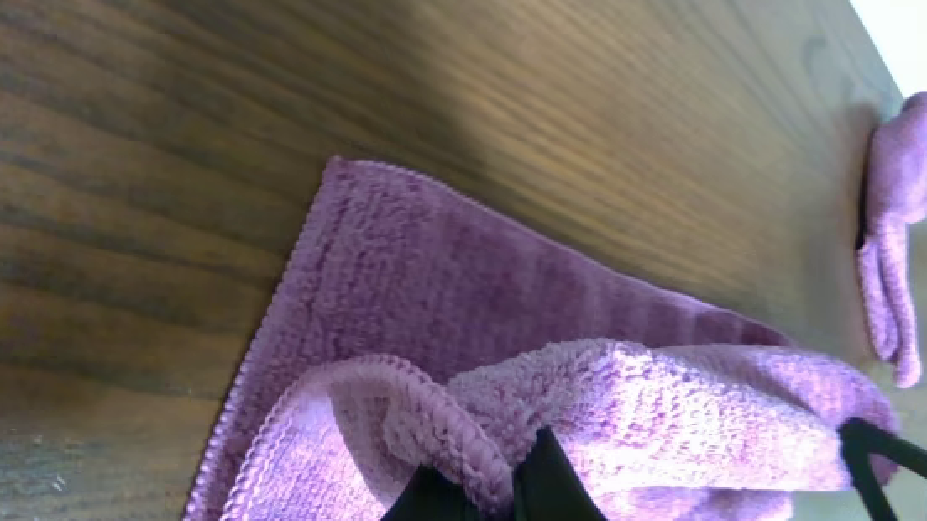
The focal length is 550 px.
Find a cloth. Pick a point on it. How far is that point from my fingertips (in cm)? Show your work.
Where the fingertips would meet: pixel (485, 423), depth ≈ 9.5 cm
Cloth: pixel (902, 152), depth ≈ 46.6 cm
Ahead = object depth - fingertip depth = 46.6 - 9.5 = 37.1 cm
Right of the fingertips ≈ 35.6 cm
Down from the fingertips ≈ -10.1 cm
Straight-line distance = √(ahead² + right² + down²) = √(37.1² + 35.6² + (-10.1)²) = 52.4 cm
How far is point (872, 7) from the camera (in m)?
0.476
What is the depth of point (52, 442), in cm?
10.4
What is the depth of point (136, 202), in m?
0.112
